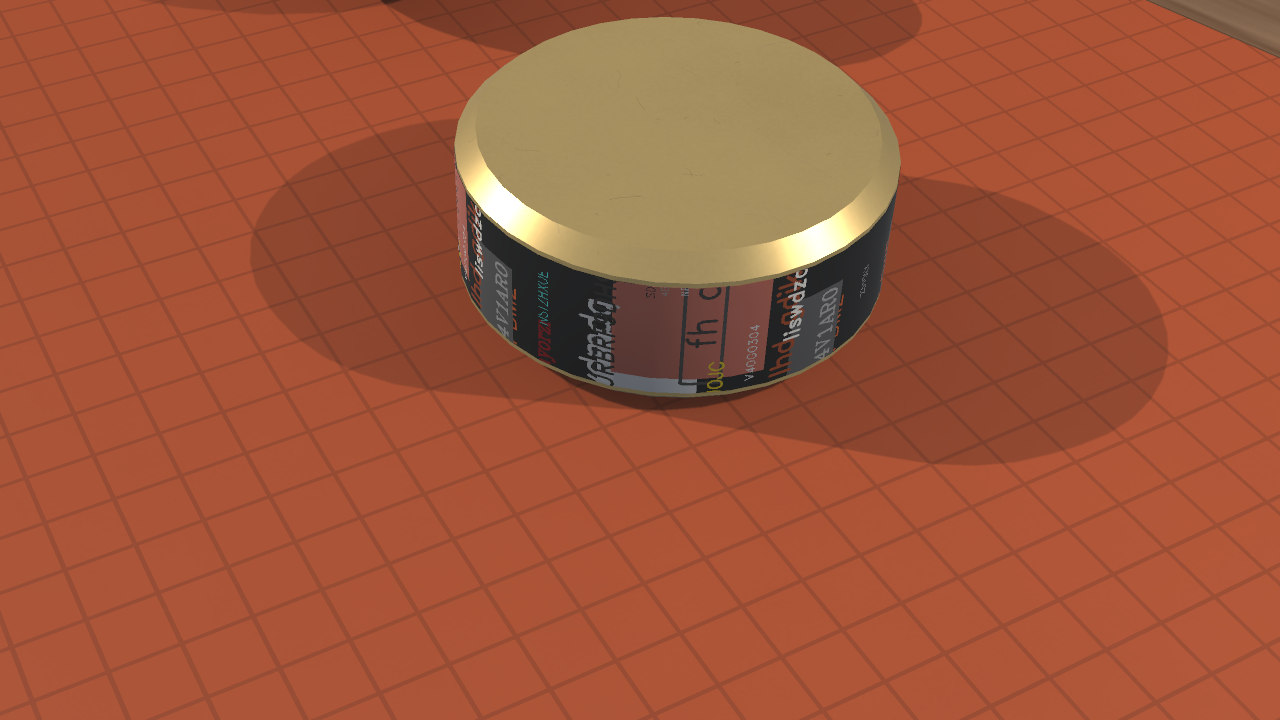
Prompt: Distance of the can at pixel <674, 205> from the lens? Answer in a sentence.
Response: It's about 31.1 centimetres away.

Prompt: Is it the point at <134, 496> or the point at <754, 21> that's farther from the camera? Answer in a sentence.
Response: The point at <754, 21>, it's more distant.

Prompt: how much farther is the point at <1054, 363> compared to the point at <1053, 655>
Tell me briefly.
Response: Around 5.3 centimetres, I think.

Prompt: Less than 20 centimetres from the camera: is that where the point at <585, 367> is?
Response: no

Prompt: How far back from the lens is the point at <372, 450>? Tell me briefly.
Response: 31.2 centimetres from the camera.

